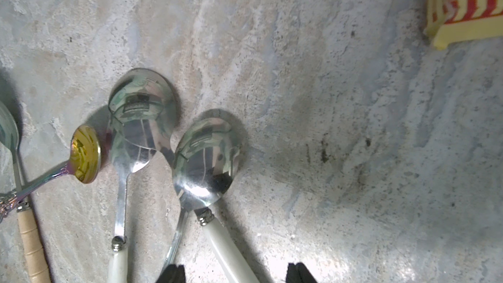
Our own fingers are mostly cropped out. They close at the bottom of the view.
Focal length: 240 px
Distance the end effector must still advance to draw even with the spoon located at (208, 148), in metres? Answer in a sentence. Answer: To be level with the spoon located at (208, 148), the gripper must still advance 0.045 metres.
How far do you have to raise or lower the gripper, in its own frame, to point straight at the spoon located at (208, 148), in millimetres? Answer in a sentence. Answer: The TCP, moving up or down in gripper coordinates to center on the spoon located at (208, 148), needs to go 29 millimetres up.
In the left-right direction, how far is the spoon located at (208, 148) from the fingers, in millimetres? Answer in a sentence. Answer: Measured left/right from the fingertips, the spoon located at (208, 148) sits 11 millimetres left.
